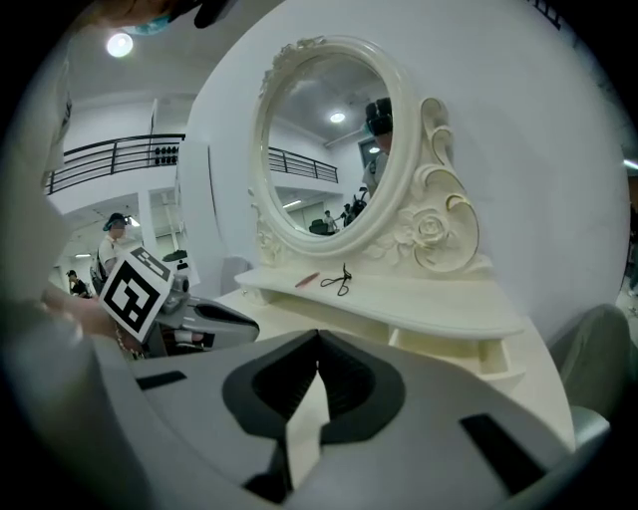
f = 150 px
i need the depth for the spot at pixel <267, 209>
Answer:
about 48 cm
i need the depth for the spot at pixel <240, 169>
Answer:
about 64 cm
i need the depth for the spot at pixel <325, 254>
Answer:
about 37 cm
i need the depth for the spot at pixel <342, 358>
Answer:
about 8 cm
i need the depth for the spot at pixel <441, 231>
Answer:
about 20 cm
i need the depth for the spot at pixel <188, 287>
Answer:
about 16 cm
